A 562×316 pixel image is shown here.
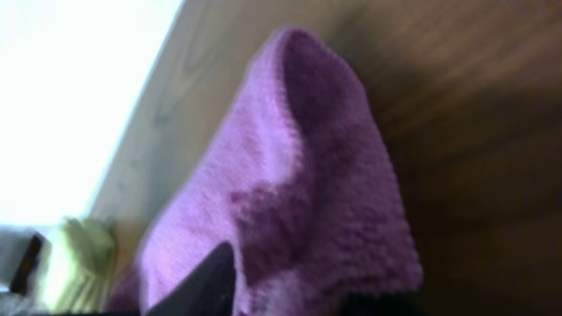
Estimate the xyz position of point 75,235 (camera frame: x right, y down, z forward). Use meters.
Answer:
(-0.294, 0.114, 0.408)

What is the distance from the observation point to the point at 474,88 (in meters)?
0.071

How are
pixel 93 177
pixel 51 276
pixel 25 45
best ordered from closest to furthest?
1. pixel 25 45
2. pixel 51 276
3. pixel 93 177

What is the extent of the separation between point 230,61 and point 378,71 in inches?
4.78

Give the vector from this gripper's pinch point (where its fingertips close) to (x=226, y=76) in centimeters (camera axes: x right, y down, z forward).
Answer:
(-3.4, -8.8, 9.6)

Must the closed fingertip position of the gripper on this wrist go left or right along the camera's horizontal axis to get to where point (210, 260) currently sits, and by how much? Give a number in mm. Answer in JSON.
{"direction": "left", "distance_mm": 18}

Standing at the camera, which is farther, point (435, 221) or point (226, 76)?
point (226, 76)

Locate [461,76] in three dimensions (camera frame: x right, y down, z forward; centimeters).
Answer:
(4.8, -2.1, 7.4)

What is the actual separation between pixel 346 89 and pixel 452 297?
0.067 m

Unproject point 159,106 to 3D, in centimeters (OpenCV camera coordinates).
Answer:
(-13.7, -5.8, 32.6)

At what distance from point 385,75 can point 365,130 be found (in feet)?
0.066

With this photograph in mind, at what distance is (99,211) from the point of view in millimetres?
602

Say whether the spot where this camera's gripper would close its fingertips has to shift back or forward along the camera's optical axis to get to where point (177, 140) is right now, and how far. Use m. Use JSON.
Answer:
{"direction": "forward", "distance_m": 0.157}

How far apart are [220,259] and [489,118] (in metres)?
0.077

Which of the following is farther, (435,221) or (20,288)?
(20,288)

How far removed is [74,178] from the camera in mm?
680

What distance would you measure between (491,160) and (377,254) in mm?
35

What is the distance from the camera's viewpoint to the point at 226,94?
18.7 centimetres

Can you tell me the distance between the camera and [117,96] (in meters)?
0.465

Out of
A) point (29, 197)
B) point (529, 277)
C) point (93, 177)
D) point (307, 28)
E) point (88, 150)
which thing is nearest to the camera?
point (529, 277)

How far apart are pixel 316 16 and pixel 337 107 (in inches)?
2.15

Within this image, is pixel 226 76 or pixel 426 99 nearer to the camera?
pixel 426 99

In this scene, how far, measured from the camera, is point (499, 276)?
6.2 cm

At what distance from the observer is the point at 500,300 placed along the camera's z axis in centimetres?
6.1

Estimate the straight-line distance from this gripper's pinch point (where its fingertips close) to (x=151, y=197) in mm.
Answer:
240

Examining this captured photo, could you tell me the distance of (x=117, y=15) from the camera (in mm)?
349

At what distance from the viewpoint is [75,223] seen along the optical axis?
1.414ft
